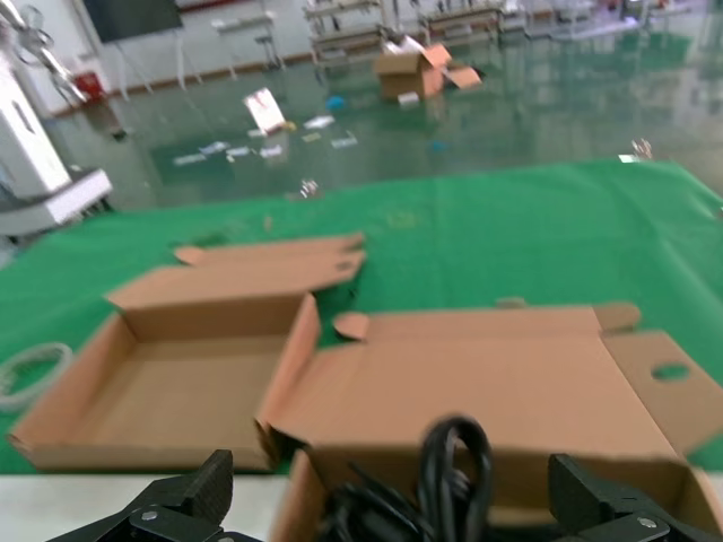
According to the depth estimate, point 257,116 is 390 cm from the camera.
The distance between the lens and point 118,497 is 37 cm.
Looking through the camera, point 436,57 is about 406 cm away.
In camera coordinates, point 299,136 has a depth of 394 cm.
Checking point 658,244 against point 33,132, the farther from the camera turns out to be point 33,132.
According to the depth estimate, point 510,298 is 50 cm from the camera.
